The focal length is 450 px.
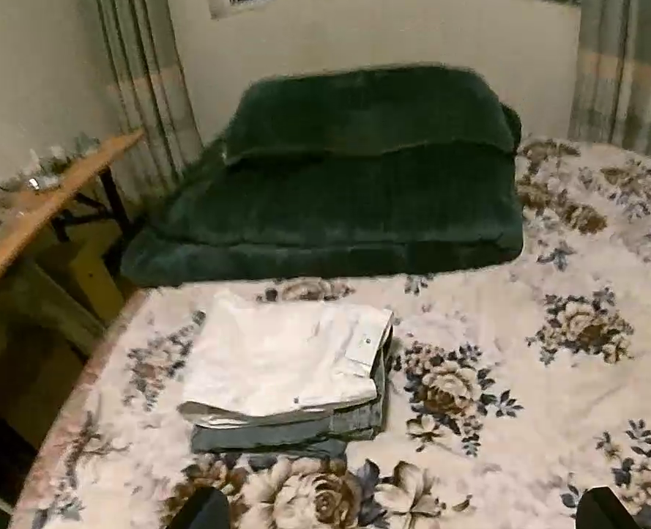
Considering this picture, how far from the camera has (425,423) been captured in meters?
0.561

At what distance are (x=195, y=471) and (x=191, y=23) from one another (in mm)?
1753

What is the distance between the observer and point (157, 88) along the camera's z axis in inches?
67.44

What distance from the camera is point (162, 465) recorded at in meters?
0.568

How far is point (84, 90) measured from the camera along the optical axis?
172.2cm

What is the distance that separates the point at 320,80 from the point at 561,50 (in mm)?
927

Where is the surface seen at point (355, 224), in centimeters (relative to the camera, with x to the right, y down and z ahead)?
(5.4, -7.5, 84.2)

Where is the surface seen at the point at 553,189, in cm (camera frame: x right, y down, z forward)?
(55.1, -21.0, 101.2)

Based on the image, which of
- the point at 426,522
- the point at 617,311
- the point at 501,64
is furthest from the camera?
the point at 501,64

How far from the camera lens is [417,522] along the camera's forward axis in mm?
451

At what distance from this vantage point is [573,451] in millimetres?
489

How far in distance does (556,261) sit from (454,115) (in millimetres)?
385

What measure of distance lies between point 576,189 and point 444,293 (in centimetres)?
55.9

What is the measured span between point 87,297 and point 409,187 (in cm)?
122.6

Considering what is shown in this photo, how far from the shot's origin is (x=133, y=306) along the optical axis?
0.903 m

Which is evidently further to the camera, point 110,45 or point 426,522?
point 110,45

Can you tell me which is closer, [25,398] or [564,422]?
[564,422]

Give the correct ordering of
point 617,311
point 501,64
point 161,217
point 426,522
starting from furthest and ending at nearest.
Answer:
1. point 501,64
2. point 161,217
3. point 617,311
4. point 426,522

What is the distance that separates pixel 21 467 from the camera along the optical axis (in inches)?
36.76

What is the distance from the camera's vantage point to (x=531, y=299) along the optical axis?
723 millimetres

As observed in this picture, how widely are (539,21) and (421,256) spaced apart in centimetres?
113.3

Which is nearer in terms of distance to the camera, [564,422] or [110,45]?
[564,422]

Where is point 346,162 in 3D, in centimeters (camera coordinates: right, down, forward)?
(3.9, -21.4, 92.2)
